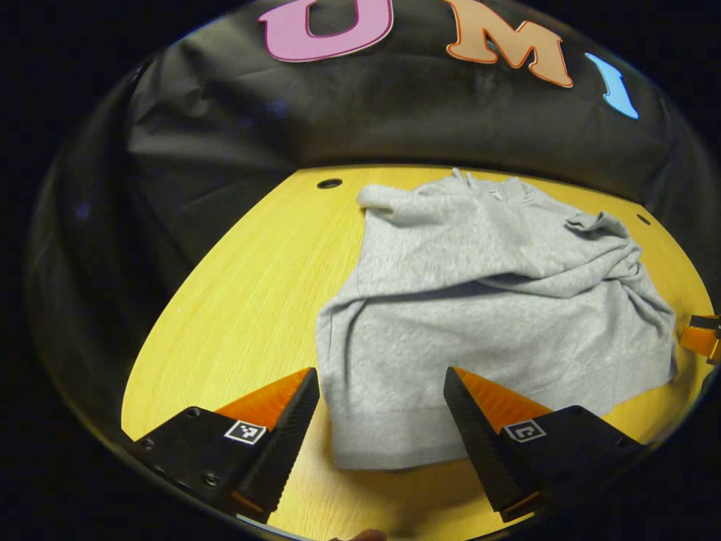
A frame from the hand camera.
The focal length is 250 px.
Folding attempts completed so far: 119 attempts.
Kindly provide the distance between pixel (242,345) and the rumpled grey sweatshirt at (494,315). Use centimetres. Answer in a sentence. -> The estimated distance from the rumpled grey sweatshirt at (494,315) to pixel (242,345) is 23.4 cm.
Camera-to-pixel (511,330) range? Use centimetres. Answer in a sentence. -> The distance between the lens and pixel (511,330) is 16.6 cm.
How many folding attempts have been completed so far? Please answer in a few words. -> 119 attempts
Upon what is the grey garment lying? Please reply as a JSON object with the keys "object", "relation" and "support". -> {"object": "grey garment", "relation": "on", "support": "wooden table"}
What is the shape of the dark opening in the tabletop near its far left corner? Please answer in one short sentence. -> The opening is round, appearing as an oval from this angle.
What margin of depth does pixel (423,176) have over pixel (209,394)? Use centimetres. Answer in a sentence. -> Relative to the camera, pixel (423,176) is deeper than pixel (209,394) by 27.4 cm.
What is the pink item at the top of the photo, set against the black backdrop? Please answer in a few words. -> A letter U
